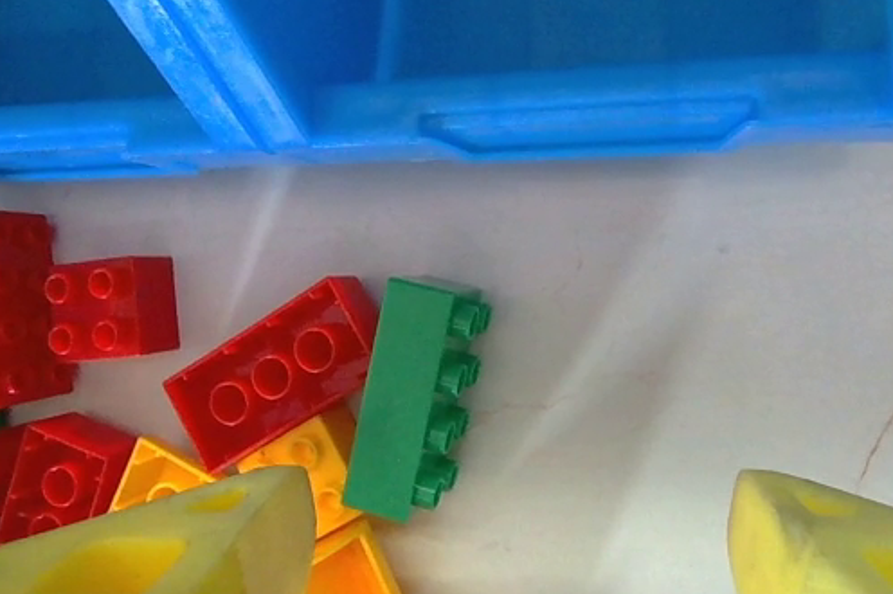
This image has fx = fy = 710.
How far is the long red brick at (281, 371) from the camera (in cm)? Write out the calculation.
Actual span ≈ 3.1 cm
Edge pixels: (253, 326), (310, 416)
Span in the image = √((310 − 253)² + (416 − 326)²) = 107 px
Distance = focal length × actual span / span in the image = 710 × 3.1 / 107 = 20.6 cm
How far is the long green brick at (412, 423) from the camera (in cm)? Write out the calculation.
Actual span ≈ 6.4 cm
Edge pixels: (392, 521), (441, 285)
Span in the image = √((441 − 392)² + (521 − 285)²) = 241 px
Distance = focal length × actual span / span in the image = 710 × 6.4 / 241 = 18.9 cm
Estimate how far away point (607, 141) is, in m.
0.180
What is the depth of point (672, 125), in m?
0.164
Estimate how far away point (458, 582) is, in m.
0.216
